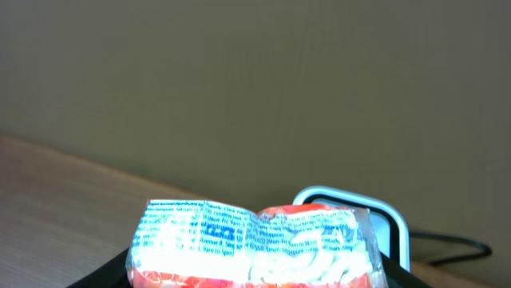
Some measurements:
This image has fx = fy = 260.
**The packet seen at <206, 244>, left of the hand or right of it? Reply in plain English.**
Relative to the end effector, the packet seen at <206, 244> falls on the left.

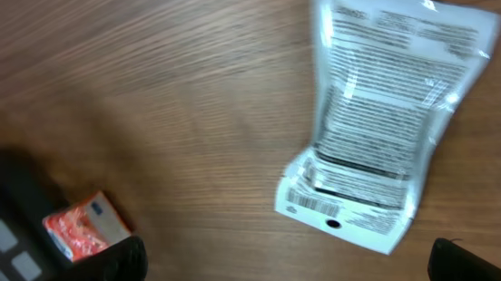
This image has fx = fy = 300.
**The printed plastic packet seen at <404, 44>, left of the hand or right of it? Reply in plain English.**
Relative to the end effector, the printed plastic packet seen at <404, 44> falls on the right.

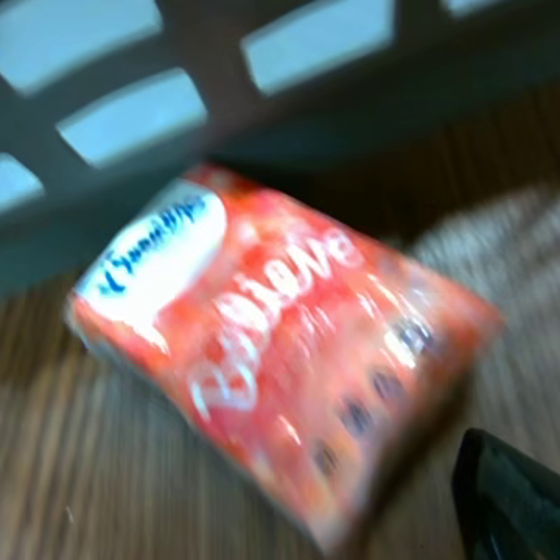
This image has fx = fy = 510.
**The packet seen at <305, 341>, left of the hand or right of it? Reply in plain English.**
Relative to the end effector, the packet seen at <305, 341> falls on the right.

